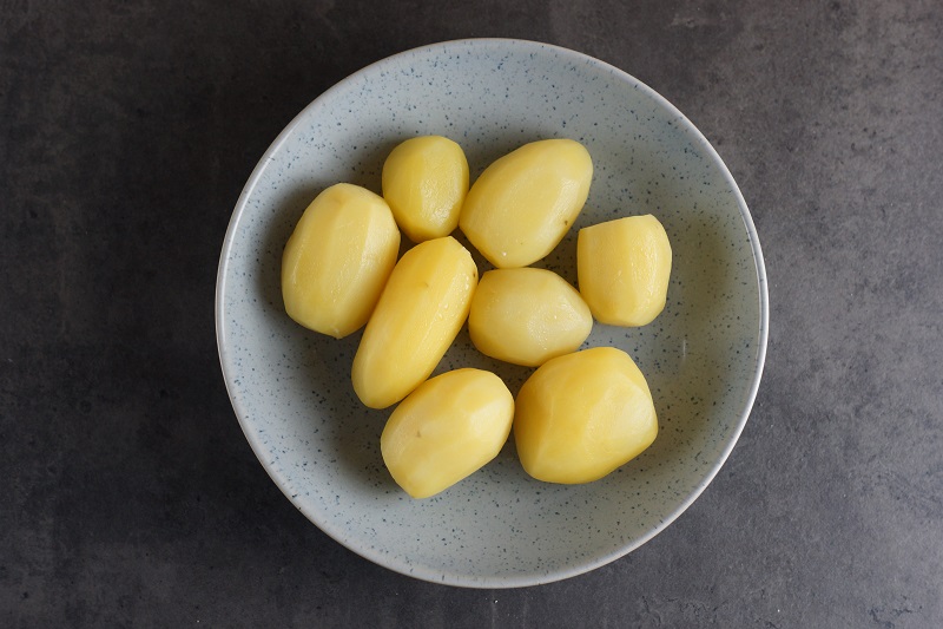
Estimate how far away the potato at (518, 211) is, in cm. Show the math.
Edge pixels: (583, 145), (478, 250)
Actual span ≈ 6.9 cm
Span in pixels = sqrt((583 - 478)^2 + (250 - 145)^2) = 148 px
Focal length ≈ 1960 px
Distance from the camera = focal length * actual span / span in pixels = 1960 * 6.9 / 148 = 91.4 cm
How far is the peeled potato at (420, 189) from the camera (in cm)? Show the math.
Edge pixels: (423, 135), (423, 241)
Actual span ≈ 4.9 cm
Span in pixels = 241 - 135 = 106 px
Distance from the camera = focal length * actual span / span in pixels = 1960 * 4.9 / 106 = 90.6 cm
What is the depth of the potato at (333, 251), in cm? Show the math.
Edge pixels: (370, 191), (305, 328)
Actual span ≈ 7.0 cm
Span in pixels = sqrt((370 - 305)^2 + (328 - 191)^2) = 152 px
Distance from the camera = focal length * actual span / span in pixels = 1960 * 7.0 / 152 = 90.3 cm
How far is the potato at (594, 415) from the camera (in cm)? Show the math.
Edge pixels: (513, 417), (657, 417)
Actual span ≈ 6.7 cm
Span in pixels = 657 - 513 = 144 px
Distance from the camera = focal length * actual span / span in pixels = 1960 * 6.7 / 144 = 91.2 cm
